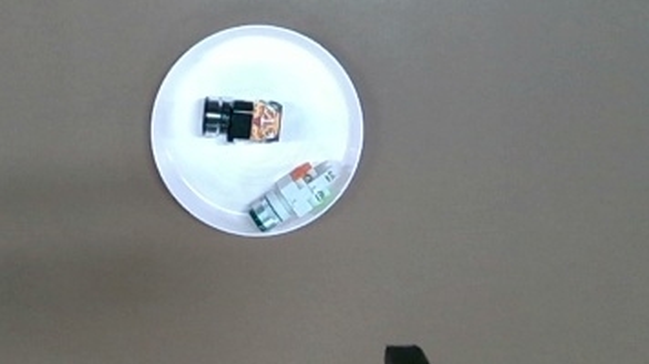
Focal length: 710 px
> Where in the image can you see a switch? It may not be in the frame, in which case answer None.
(241, 121)
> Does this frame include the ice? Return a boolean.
false
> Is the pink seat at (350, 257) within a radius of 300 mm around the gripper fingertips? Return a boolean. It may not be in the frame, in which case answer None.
None
